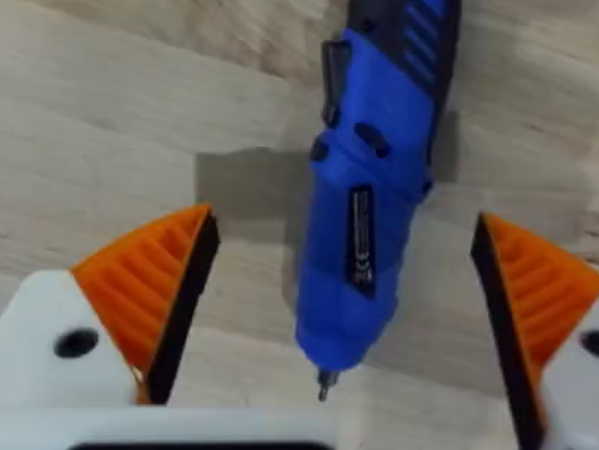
Distance of the surface at [420, 432] relative to the surface at [172, 162]? (Unit: mm)
202mm.
Can you tell how far the surface at [172, 162] is from the camera? (Unit: mm)
264mm.
For this image, determine the depth of the surface at [530, 11]. (Unit: mm)
234mm.
What distance separates the surface at [549, 175] from the camera? (Unit: mm)
256mm.
What depth does the camera see the surface at [268, 276] at? (Unit: mm)
281mm.
Which is closer: the surface at [278, 70], the surface at [420, 432]?
The surface at [278, 70].
